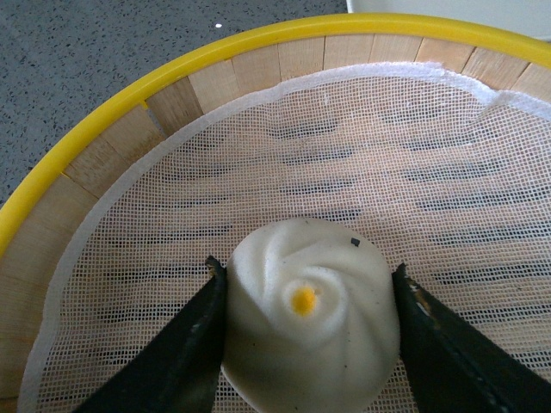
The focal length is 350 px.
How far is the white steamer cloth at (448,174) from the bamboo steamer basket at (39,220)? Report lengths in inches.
The vector from the white steamer cloth at (448,174) to the bamboo steamer basket at (39,220) has a length of 5.6 in.
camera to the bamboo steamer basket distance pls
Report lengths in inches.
The photo places the bamboo steamer basket at a depth of 4.1 in.
